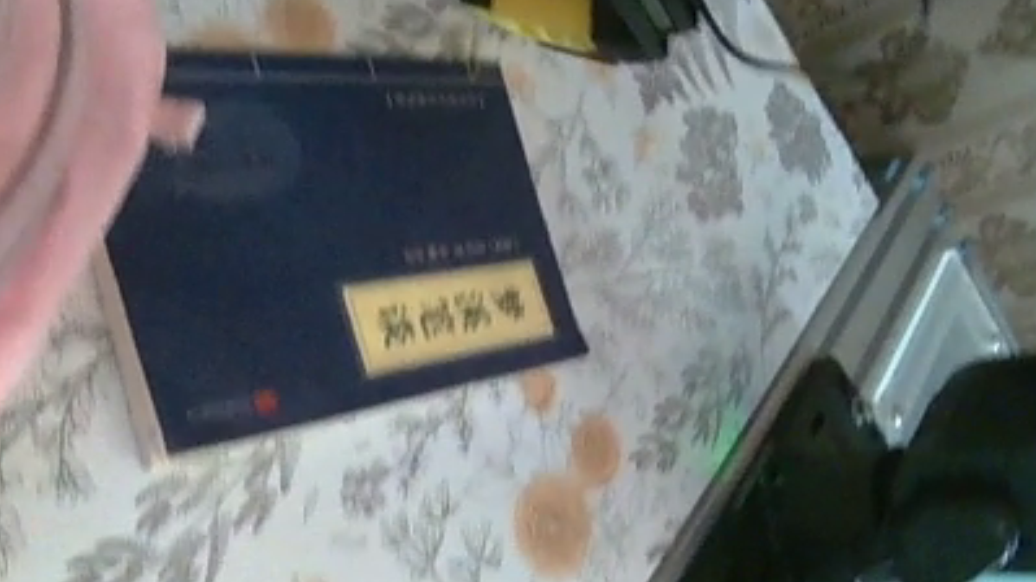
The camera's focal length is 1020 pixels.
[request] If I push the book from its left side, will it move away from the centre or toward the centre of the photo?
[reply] Toward the centre
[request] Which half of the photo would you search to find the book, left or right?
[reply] Left
